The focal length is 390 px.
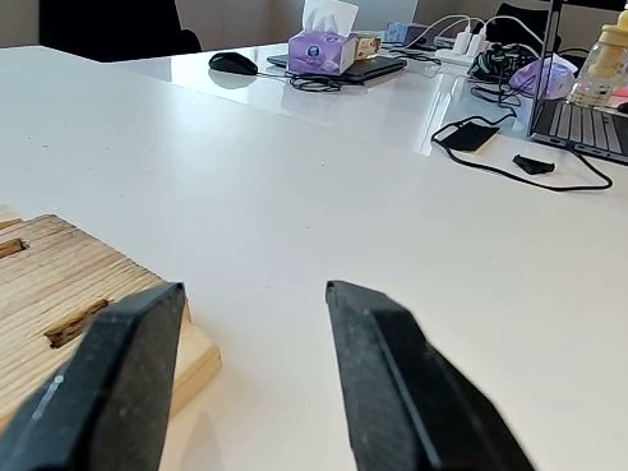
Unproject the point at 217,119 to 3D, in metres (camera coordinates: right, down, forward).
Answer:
(-0.132, -0.158, 0.533)

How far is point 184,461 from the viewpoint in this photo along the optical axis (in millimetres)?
150

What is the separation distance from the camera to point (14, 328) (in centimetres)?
14.7

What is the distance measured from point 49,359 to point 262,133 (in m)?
0.41

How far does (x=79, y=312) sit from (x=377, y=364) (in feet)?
0.50

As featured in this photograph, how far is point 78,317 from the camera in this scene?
159mm

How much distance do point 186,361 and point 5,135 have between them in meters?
0.40

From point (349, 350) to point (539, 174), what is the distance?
0.52 metres

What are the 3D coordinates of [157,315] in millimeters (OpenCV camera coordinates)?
(-32, 17, 76)

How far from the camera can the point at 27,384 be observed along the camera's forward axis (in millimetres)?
126

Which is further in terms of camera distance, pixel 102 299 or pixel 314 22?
pixel 314 22

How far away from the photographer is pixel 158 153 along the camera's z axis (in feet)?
1.36

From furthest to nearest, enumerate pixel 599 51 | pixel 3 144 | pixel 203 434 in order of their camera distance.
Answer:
pixel 599 51, pixel 3 144, pixel 203 434

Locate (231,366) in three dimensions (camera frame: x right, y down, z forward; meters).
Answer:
(-0.043, 0.069, 0.194)

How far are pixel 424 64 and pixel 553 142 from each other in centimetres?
55.5

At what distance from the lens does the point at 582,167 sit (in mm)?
562

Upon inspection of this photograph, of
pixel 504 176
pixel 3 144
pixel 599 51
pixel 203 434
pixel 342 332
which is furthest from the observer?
pixel 599 51

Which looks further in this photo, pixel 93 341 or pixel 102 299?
pixel 102 299

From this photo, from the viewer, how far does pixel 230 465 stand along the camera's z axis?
0.501 feet

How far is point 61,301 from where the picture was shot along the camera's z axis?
0.543 ft

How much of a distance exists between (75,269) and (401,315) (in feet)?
0.58

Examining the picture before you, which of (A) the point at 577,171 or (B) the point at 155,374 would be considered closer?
(B) the point at 155,374

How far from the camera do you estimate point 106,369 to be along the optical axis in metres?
0.06
